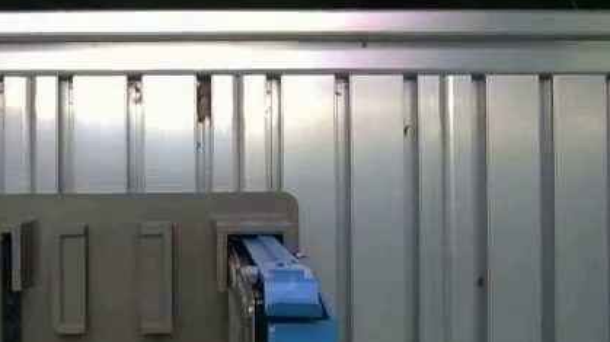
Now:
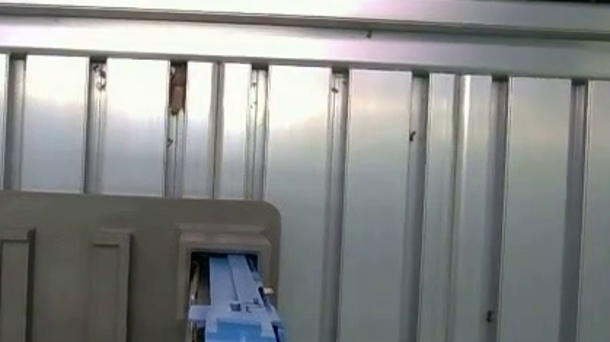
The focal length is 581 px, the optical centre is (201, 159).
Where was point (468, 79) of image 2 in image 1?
[450, 79]
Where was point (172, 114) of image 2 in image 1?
[199, 121]
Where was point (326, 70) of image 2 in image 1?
[330, 77]
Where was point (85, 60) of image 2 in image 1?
[123, 78]
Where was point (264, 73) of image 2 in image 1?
[276, 82]
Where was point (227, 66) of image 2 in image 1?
[245, 77]
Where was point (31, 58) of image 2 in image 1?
[76, 79]
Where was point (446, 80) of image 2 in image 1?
[432, 81]
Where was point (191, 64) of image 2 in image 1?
[214, 78]
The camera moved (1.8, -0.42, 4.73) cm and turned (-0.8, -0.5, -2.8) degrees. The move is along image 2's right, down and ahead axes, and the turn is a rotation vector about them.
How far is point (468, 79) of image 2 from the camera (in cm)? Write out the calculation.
In image 1: (450, 79)
Lens distortion: small
Corrected for the turn = (450, 79) rotated by (0.8, 0.5, 2.8) degrees = (460, 83)
Disparity in x = 460 - 468 = -8 px, too small to triangulate
Estimated depth ~ 28.5 cm
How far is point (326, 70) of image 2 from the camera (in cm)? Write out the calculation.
In image 1: (330, 77)
Lens distortion: small
Corrected for the turn = (330, 77) rotated by (0.8, 0.5, 2.8) degrees = (340, 75)
Disparity in x = 340 - 326 = 14 px
Pixels from centre = 340 - 201 = 139 px
Depth = (focal length * move right - pixels from centre * move ahead) / disparity = (581 * 1.8 - 139 * 4.73) / 14 = (1045.8 - 657.47) / 14 = 388.33 / 14 = 27.7 cm
